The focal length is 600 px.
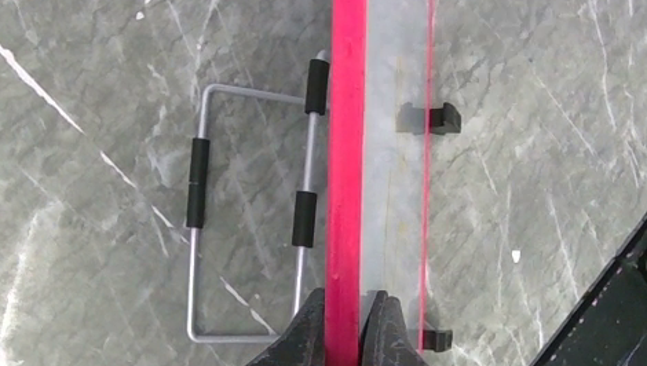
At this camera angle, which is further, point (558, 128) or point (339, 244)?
point (558, 128)

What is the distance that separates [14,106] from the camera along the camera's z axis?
1.089 feet

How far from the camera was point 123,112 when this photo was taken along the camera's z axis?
351mm

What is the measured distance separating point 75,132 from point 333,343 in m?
0.281

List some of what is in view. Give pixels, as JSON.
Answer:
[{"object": "wire stand", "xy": [197, 185]}]

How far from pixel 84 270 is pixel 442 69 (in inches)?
10.67

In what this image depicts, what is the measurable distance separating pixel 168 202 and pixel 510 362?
0.903 ft

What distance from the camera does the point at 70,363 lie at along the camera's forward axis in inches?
12.94

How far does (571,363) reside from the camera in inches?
17.85

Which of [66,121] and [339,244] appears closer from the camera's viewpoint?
[339,244]

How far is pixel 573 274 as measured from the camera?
46.3 cm

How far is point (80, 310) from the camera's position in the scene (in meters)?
0.333

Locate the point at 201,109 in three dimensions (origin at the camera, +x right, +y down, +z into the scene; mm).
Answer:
(-71, -43, 366)

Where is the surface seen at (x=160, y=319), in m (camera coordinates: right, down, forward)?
(-0.093, 0.080, 0.347)

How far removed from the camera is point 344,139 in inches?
4.19

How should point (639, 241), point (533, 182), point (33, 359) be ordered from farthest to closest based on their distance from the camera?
point (639, 241), point (533, 182), point (33, 359)

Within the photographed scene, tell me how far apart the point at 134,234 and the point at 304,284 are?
10.7 centimetres

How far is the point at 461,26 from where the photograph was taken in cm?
44.1
